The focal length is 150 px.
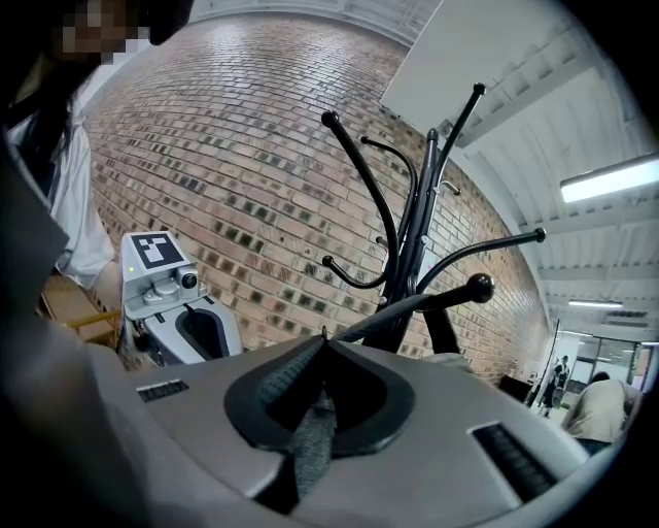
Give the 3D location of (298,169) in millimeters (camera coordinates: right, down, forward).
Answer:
(-124, -401, 610)

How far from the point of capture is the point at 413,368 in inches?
2.42

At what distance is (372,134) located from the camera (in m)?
0.691

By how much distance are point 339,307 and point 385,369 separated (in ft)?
1.875

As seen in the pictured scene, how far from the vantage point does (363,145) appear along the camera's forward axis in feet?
2.217

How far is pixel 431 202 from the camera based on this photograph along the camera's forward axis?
21.6 centimetres

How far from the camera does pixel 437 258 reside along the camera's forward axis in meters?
0.725

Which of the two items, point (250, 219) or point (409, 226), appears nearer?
point (409, 226)

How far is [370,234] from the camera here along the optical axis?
656 mm

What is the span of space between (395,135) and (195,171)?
108.3 cm

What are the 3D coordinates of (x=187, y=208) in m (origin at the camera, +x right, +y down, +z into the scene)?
(-0.594, -0.227, 0.513)

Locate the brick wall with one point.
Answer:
(237,155)

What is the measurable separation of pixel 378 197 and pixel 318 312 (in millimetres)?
519

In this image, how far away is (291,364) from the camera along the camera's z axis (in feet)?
0.231

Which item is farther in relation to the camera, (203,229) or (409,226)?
(203,229)

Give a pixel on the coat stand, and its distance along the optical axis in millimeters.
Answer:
(417,195), 228 millimeters

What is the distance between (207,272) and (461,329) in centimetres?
140.8

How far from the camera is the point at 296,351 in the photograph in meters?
0.084
